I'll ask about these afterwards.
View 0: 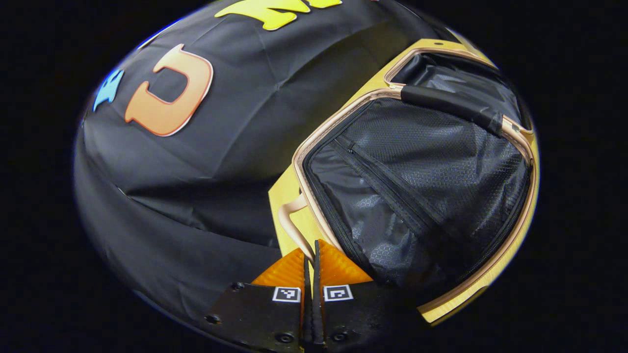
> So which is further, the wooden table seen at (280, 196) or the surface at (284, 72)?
The wooden table seen at (280, 196) is the more distant one.
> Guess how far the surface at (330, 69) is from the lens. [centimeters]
29.7 cm from the camera.
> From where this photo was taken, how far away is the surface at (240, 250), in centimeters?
The surface at (240, 250) sits about 39.3 cm away.
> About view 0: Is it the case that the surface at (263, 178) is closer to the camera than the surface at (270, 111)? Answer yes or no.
No
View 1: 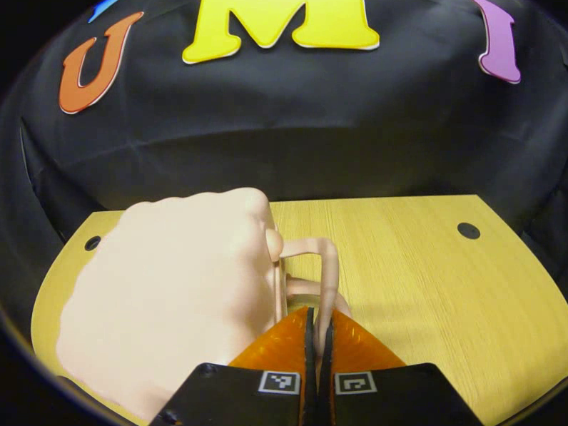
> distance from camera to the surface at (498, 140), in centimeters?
The depth is 31.2 cm.
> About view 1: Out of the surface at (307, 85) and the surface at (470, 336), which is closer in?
That's the surface at (470, 336).
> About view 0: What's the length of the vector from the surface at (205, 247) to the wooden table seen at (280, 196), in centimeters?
I'd say 29.6 cm.
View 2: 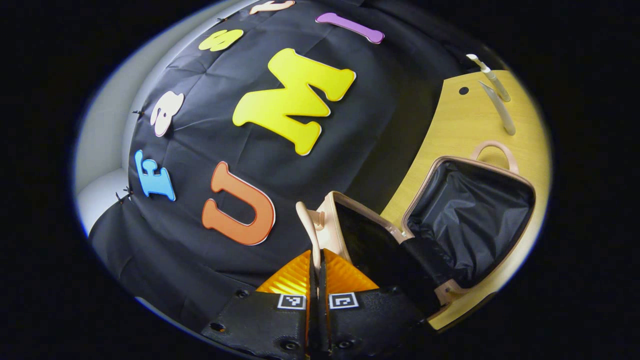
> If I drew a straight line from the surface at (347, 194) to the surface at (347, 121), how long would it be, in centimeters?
About 24.6 cm.
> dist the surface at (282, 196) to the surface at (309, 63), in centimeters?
The distance is about 48.0 cm.
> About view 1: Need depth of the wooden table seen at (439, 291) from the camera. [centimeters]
About 24.4 cm from the camera.
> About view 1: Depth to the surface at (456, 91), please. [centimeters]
About 26.9 cm from the camera.
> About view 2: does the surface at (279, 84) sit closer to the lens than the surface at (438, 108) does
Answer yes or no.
Yes
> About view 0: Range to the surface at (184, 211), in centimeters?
It's roughly 34.0 cm from the lens.
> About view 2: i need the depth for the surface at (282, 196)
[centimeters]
That's 46.8 cm.
